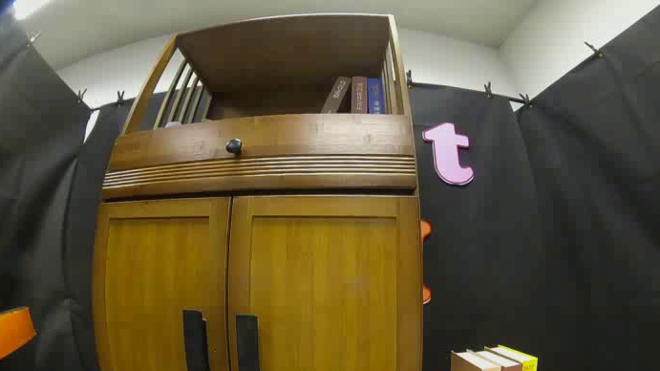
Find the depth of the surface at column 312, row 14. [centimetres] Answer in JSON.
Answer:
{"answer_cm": 71.5}
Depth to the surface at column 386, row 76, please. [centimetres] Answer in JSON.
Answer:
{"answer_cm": 79.3}
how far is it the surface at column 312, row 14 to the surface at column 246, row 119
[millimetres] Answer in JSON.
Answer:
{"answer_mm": 441}
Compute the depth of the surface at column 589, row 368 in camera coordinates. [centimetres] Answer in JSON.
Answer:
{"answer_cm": 53.9}
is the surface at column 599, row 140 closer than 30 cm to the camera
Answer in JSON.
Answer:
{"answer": false}
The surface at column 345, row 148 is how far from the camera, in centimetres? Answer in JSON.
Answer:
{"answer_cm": 50.4}
